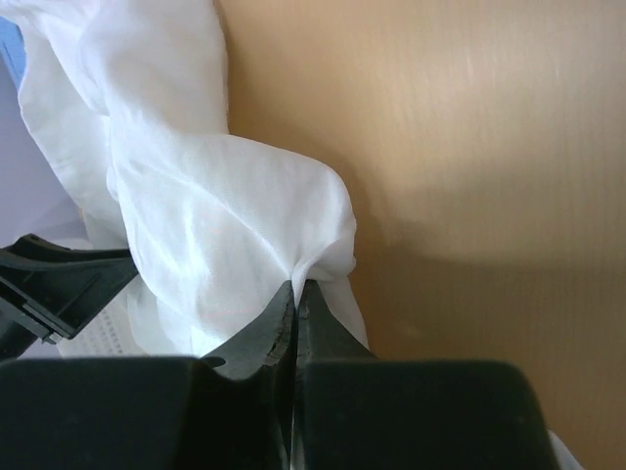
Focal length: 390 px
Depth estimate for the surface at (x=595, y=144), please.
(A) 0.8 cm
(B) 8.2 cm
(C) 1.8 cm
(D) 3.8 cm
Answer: B
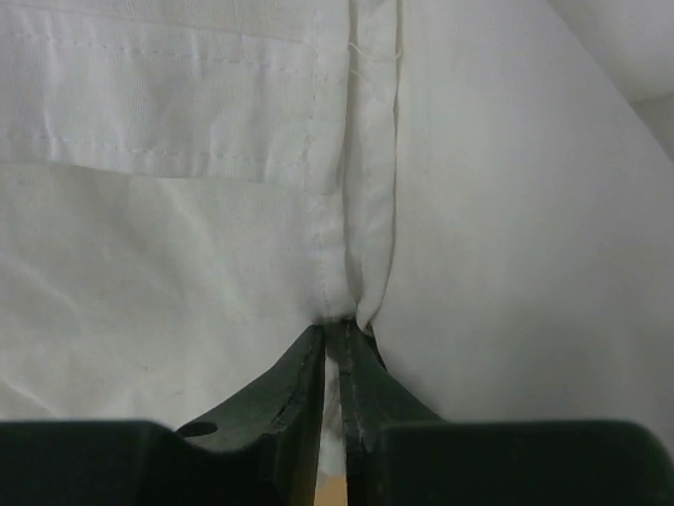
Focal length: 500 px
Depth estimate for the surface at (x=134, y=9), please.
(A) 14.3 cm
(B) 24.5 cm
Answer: A
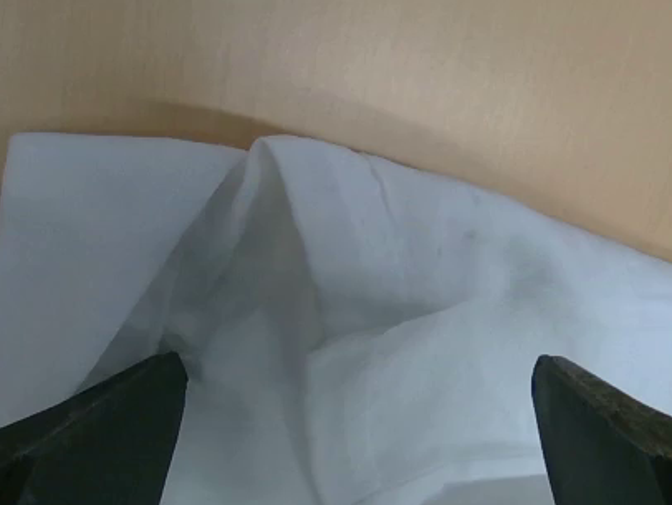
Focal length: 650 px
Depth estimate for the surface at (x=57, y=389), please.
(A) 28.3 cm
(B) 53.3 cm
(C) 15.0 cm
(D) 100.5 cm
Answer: C
